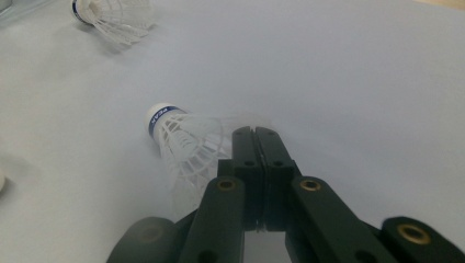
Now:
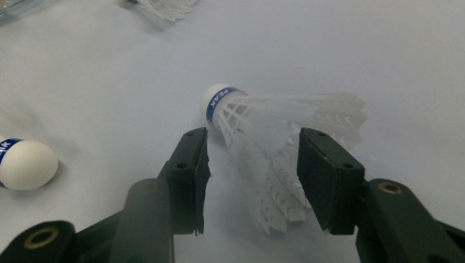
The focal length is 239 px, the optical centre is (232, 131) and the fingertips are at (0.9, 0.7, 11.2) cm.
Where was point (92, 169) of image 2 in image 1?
[40, 184]
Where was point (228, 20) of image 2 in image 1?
[180, 44]
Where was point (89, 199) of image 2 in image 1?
[35, 213]
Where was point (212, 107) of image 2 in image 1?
[152, 124]
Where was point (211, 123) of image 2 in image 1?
[152, 138]
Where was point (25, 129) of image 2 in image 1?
out of view
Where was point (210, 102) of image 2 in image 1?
[151, 120]
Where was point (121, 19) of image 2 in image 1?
[78, 41]
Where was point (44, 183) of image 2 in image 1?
out of view
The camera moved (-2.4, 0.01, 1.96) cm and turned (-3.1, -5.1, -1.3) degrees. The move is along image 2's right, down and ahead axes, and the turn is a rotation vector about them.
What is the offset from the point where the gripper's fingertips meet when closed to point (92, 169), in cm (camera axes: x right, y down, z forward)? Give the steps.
Same point in image 1: (40, 184)
Lens distortion: small
Without the rotation = (40, 184) rotated by (3.1, 5.1, 1.3) degrees = (73, 164)
Disparity in x = 73 - 92 = -19 px
Pixels from centre = 73 - 232 = -159 px
Depth = (focal length × move right - pixels from centre × move ahead) / disparity = (239 × (-2.4) - (-159) × 1.96) / (-19) = (-573.6 - (-311.64)) / (-19) = -261.96 / (-19) = 13.8 cm
Right of the camera = (x - centre x) × depth / focal length = (92 - 232) × 13.8 / 239 = -8.1 cm
Down from the camera = (y - centre y) × depth / focal length = (169 - 131) × 13.8 / 239 = 2.2 cm
From the fingertips = (right, down, depth) - fingertips = (-8.1, 2.2, 13.8) - (0.9, 0.7, 11.2) = (-9.0, 1.5, 2.6) cm
Between the fingers? no
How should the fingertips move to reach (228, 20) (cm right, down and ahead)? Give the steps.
Same point in image 1: (180, 44)
Lens distortion: small
Without the rotation = (180, 44) rotated by (3.1, 5.1, 1.3) degrees = (203, 30)
Disparity in x = 203 - 228 = -25 px
Pixels from centre = 203 - 232 = -29 px
Depth = (focal length × move right - pixels from centre × move ahead) / disparity = (239 × (-2.4) - (-29) × 1.96) / (-25) = (-573.6 - (-56.84)) / (-25) = -516.76 / (-25) = 20.7 cm
Right of the camera = (x - centre x) × depth / focal length = (228 - 232) × 20.7 / 239 = -0.3 cm
Down from the camera = (y - centre y) × depth / focal length = (20 - 131) × 20.7 / 239 = -9.6 cm
From the fingertips = (right, down, depth) - fingertips = (-0.3, -9.6, 20.7) - (0.9, 0.7, 11.2) = (-1.2, -10.3, 9.5) cm
Between the fingers? no
